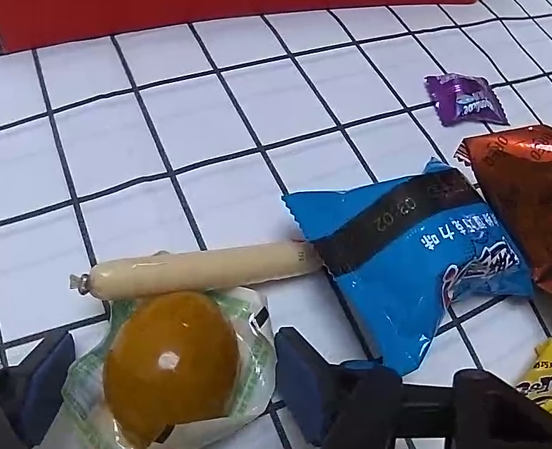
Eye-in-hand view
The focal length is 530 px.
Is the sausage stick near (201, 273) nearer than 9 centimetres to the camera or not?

no

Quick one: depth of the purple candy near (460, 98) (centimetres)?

23.9 centimetres

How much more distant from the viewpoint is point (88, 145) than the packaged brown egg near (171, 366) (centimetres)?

7.3 centimetres

